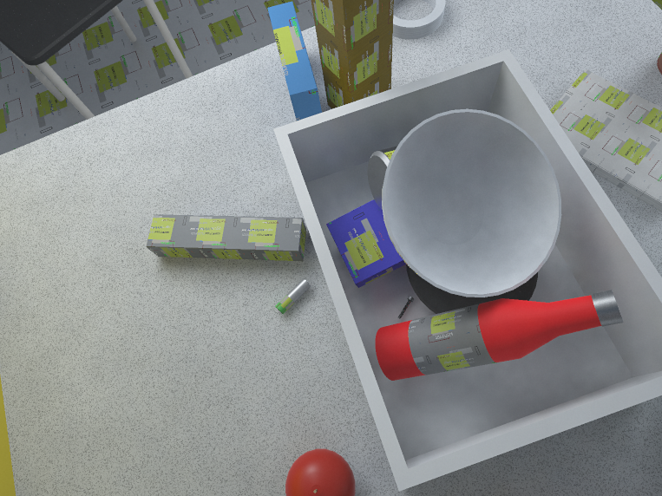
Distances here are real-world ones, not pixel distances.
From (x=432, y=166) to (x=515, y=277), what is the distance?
5.70 inches

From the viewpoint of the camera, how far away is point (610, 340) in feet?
1.74

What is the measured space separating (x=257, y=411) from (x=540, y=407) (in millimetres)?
320

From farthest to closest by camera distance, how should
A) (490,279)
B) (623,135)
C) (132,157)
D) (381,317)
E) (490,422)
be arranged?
(132,157), (623,135), (381,317), (490,422), (490,279)

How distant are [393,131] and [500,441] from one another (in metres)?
0.39

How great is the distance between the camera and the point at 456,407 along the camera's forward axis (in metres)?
0.52

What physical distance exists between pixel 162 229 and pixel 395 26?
469mm

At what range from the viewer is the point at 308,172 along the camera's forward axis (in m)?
0.63

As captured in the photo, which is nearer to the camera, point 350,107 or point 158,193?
point 350,107

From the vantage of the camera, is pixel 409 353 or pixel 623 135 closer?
pixel 409 353

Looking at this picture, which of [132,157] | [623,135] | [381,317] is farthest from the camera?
[132,157]

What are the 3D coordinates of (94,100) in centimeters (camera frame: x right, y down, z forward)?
(-93.5, -58.4, 180.8)

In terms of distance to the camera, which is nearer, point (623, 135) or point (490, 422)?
point (490, 422)

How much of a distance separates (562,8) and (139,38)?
5.694 ft

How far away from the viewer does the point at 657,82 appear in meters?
0.66

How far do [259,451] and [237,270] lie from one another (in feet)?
0.73

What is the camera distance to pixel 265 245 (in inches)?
22.90

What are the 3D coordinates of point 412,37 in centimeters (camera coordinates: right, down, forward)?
(12.9, -33.4, 72.8)

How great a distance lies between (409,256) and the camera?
0.47m

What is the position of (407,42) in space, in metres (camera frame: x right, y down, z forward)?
(0.121, -0.328, 0.730)

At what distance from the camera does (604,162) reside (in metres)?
0.60

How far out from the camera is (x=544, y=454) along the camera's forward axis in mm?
497

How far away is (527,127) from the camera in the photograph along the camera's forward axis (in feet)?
1.79
